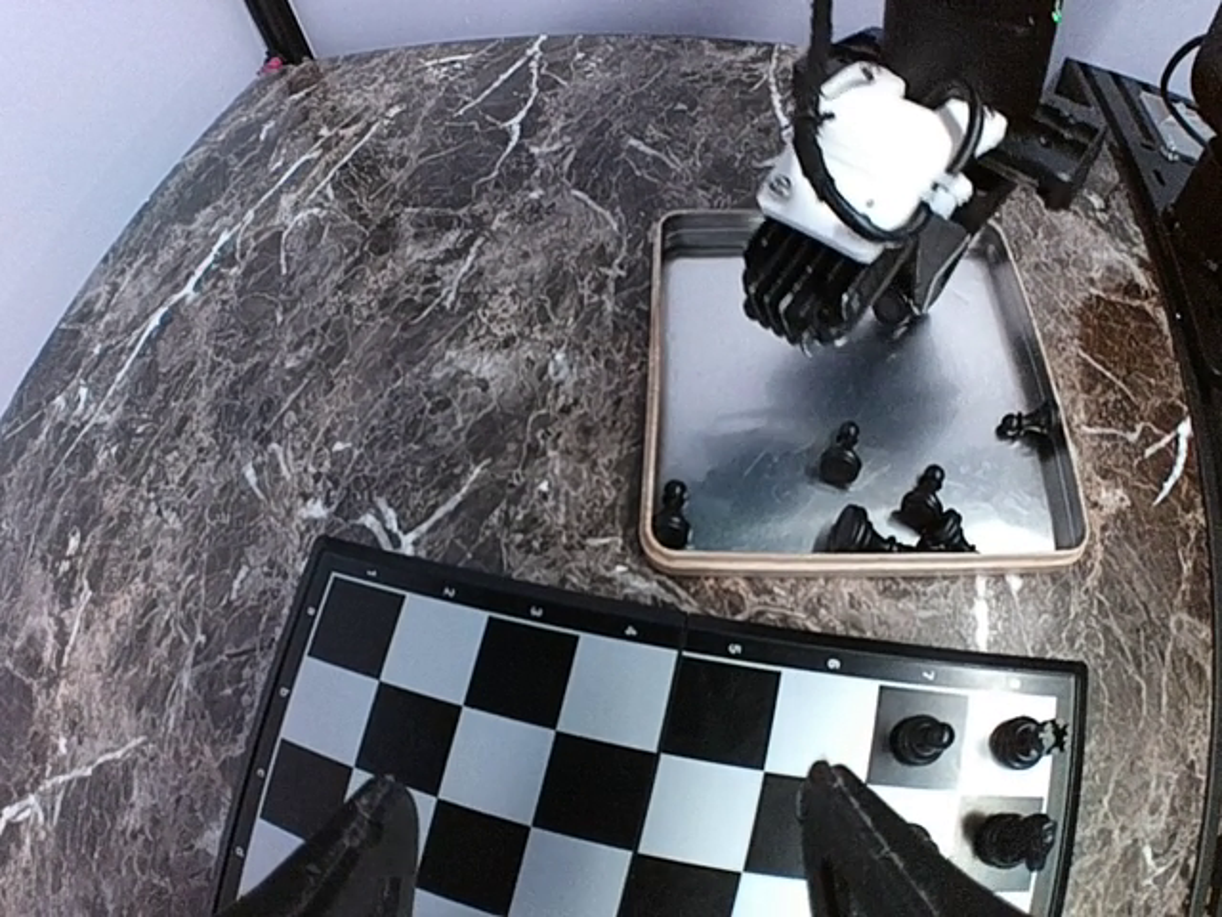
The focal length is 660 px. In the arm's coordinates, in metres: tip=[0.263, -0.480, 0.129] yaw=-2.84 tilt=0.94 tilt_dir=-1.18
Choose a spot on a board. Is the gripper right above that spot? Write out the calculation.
Board: pixel (604, 759)
Going straight down, the gripper lands at: (650, 802)
Offset right in the image ≈ -0.013 m
Offset up in the image ≈ 0.015 m
Image right, in the arm's axes = (cos(yaw), sin(yaw)) = (cos(-2.84), sin(-2.84)) = (-0.955, -0.297)
Image up, in the arm's axes = (-sin(yaw), cos(yaw)) = (0.297, -0.955)
Move = offset right · image right + offset up · image up = -0.013 · (-0.955, -0.297) + 0.015 · (0.297, -0.955) = (0.017, -0.010) m
New position = tip + move = (0.263, -0.480) + (0.017, -0.010) = (0.280, -0.490) m
Length of the move = √(0.017² + (-0.010)²) = 0.01972 m
Lined up (within 0.02 m)? 0.01972 < 0.02, so yes
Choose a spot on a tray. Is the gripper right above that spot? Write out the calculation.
Tray: pixel (745, 405)
Going straight down, the gripper lands at: (650, 802)
Offset right in the image ≈ 0.044 m
Offset up in the image ≈ 0.144 m
Image right, in the arm's axes = (cos(yaw), sin(yaw)) = (cos(-2.84), sin(-2.84)) = (-0.955, -0.297)
Image up, in the arm's axes = (-sin(yaw), cos(yaw)) = (0.297, -0.955)
Move = offset right · image right + offset up · image up = 0.044 · (-0.955, -0.297) + 0.144 · (0.297, -0.955) = (0.001, -0.151) m
New position = tip + move = (0.263, -0.480) + (0.001, -0.151) = (0.264, -0.631) m
Length of the move = √(0.001² + (-0.151)²) = 0.151 m
Lined up (within 0.02 m)? 0.151 ≥ 0.02, so no
